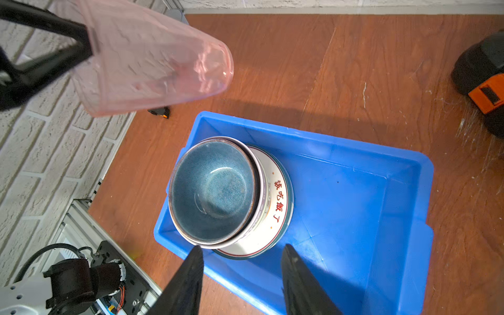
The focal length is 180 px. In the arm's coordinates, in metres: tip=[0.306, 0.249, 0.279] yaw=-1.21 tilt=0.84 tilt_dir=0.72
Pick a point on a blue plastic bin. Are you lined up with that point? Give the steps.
Blue plastic bin: pixel (359, 234)
Spot straight below the gripper: (291, 225)
Offset right in the picture ≈ 0.109 m
Offset up in the picture ≈ -0.012 m
Picture right, in the arm's axes = (cos(yaw), sin(yaw)) = (cos(-1.21), sin(-1.21)) = (0.353, -0.936)
Picture up, in the arm's axes = (-sin(yaw), cos(yaw)) = (0.936, 0.353)
Move = offset right * picture right + offset up * picture up = 0.109 * (0.353, -0.936) + (-0.012) * (0.936, 0.353) = (0.027, -0.106) m
Goal = tip + move = (0.306, 0.249) + (0.027, -0.106) = (0.333, 0.143) m
Distance to move = sqrt(0.027^2 + (-0.106)^2) = 0.109 m
Lined up (within 0.02 m)? 0.109 >= 0.02, so no
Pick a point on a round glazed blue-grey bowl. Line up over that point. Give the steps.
Round glazed blue-grey bowl: pixel (214, 180)
Spot straight below the gripper: (291, 225)
Offset right in the picture ≈ -0.120 m
Offset up in the picture ≈ 0.072 m
Picture right, in the arm's axes = (cos(yaw), sin(yaw)) = (cos(-1.21), sin(-1.21)) = (0.353, -0.936)
Picture up, in the arm's axes = (-sin(yaw), cos(yaw)) = (0.936, 0.353)
Move = offset right * picture right + offset up * picture up = -0.120 * (0.353, -0.936) + 0.072 * (0.936, 0.353) = (0.025, 0.138) m
Goal = tip + move = (0.306, 0.249) + (0.025, 0.138) = (0.331, 0.387) m
Distance to move = sqrt(0.025^2 + 0.138^2) = 0.140 m
Lined up before moving (within 0.02 m)? 0.140 >= 0.02, so no
